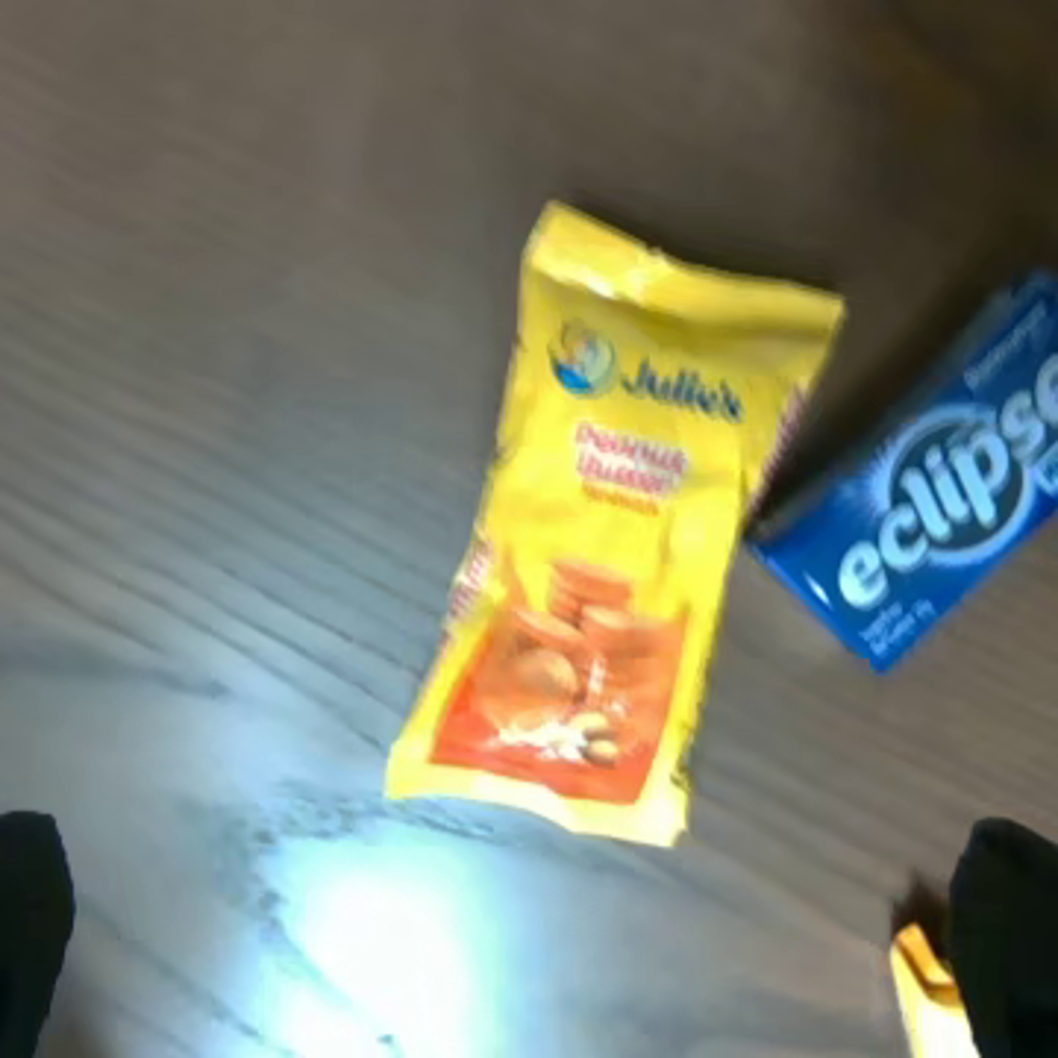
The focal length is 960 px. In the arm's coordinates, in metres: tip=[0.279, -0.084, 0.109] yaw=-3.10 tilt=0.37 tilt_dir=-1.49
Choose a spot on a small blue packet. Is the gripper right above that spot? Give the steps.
Small blue packet: pixel (1033, 407)
Spot straight below the gripper: (505, 639)
Offset right in the image ~ 0.102 m
Offset up in the image ~ 0.051 m
Image right, in the arm's axes = (cos(yaw), sin(yaw)) = (cos(-3.10), sin(-3.10)) = (-0.999, -0.042)
Image up, in the arm's axes = (-sin(yaw), cos(yaw)) = (0.042, -0.999)
Move = offset right * image right + offset up * image up = 0.102 * (-0.999, -0.042) + 0.051 * (0.042, -0.999) = (-0.100, -0.055) m
New position = tip + move = (0.279, -0.084) + (-0.100, -0.055) = (0.179, -0.139) m
Distance to move = sqrt((-0.100)**2 + (-0.055)**2) = 0.114 m
Lined up (within 0.02 m)? 0.114 >= 0.02, so no
